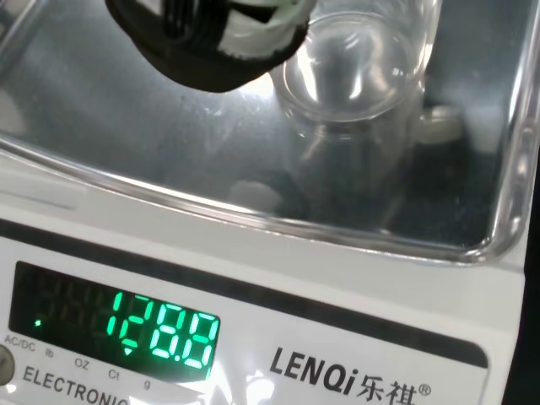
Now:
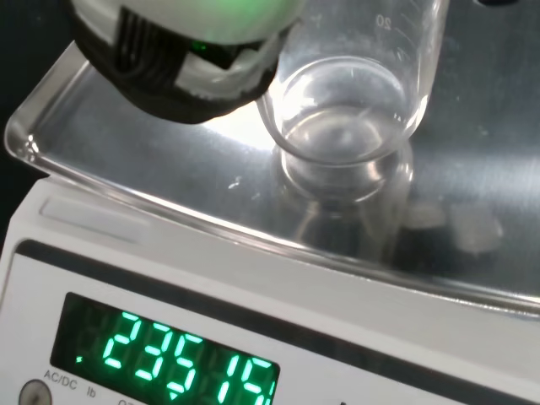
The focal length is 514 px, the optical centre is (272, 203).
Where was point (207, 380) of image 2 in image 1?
[158, 334]
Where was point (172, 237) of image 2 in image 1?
[114, 203]
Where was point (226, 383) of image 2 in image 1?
[176, 336]
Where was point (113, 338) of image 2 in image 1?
[67, 302]
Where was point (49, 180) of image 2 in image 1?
out of view
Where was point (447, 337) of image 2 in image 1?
[375, 282]
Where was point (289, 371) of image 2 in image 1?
[231, 323]
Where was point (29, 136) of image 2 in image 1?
out of view
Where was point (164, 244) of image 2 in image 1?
[106, 210]
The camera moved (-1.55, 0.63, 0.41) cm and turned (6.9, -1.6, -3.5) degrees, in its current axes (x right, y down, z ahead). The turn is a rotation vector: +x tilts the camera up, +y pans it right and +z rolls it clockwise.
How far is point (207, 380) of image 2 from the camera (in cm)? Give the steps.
In image 1: (158, 334)
Lens distortion: small
With the camera's turn undone = (158, 334) rotated by (-6.9, 1.6, 3.5) degrees = (159, 394)
Disparity in x = 159 − 207 = -48 px
Pixels from centre = 159 − 272 = -113 px
Depth = (focal length × move right − pixels from centre × move ahead) ÷ disparity = (514 × (-1.55) − (-113) × 0.41) ÷ (-48) = (-796.7 − (-46.33)) ÷ (-48) = -750.37 ÷ (-48) = 15.6 cm
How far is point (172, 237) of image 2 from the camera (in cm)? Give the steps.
In image 1: (114, 203)
Lens distortion: small
With the camera's turn undone = (114, 203) rotated by (-6.9, 1.6, 3.5) degrees = (127, 256)
Disparity in x = 127 − 172 = -45 px
Pixels from centre = 127 − 272 = -145 px
Depth = (focal length × move right − pixels from centre × move ahead) ÷ disparity = (514 × (-1.55) − (-145) × 0.41) ÷ (-45) = (-796.7 − (-59.45)) ÷ (-45) = -737.25 ÷ (-45) = 16.4 cm
